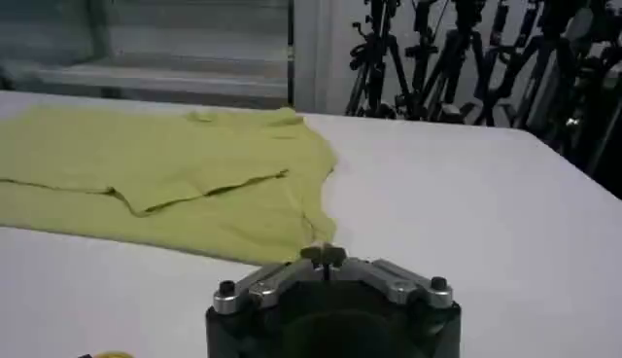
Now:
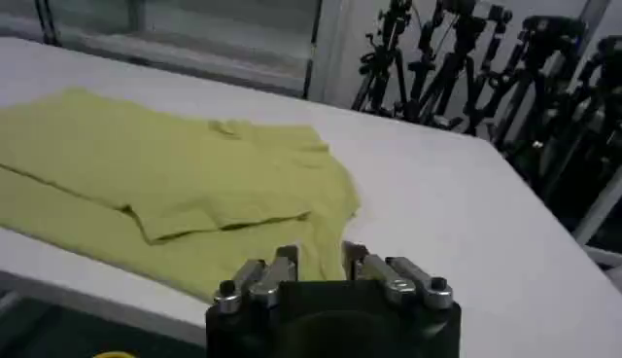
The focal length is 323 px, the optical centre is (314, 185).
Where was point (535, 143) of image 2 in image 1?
[570, 121]
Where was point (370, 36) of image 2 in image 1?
[358, 25]
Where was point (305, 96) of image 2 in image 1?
[291, 103]
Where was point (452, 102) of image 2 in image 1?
[461, 87]
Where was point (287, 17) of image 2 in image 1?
[262, 19]
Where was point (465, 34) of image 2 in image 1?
[466, 6]
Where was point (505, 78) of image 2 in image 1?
[518, 50]
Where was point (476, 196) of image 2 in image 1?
[545, 225]
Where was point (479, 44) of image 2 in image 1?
[485, 14]
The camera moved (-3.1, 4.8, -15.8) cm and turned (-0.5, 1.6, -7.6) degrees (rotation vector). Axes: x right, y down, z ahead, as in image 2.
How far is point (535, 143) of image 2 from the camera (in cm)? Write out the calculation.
Same point in image 1: (570, 121)
Lens distortion: small
Corrected for the turn = (570, 121) rotated by (0.5, -1.6, 7.6) degrees = (562, 153)
Shift in x = 562 - 535 = 27 px
Pixels from centre = 562 - 314 = 248 px
Depth = (focal length * move right - pixels from centre * move ahead) / shift = (323 * (-3.1) - 248 * (-15.8)) / 27 = (-1001.3 - (-3918.4)) / 27 = 2917.1 / 27 = 108.0 cm
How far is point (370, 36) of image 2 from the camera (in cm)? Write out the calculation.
Same point in image 1: (358, 25)
Lens distortion: small
Corrected for the turn = (358, 25) rotated by (0.5, -1.6, 7.6) degrees = (370, 29)
Shift in y = 29 - 36 = -7 px, too small to triangulate
Depth by eye ~ 122.9 cm
